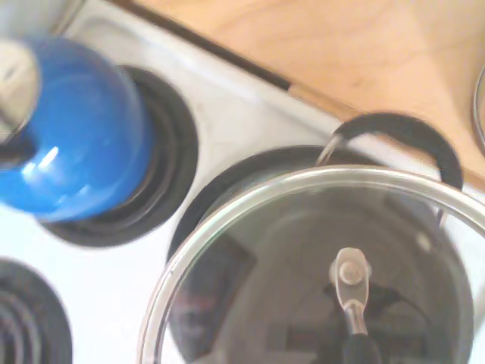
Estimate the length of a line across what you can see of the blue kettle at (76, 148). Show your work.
Real span ≈ 13.9 cm
Edge pixels: (76, 43), (76, 219)
Span in the image = 219 - 43 = 176 px
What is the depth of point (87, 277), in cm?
43.3
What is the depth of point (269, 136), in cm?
43.1
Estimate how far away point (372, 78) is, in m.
0.43
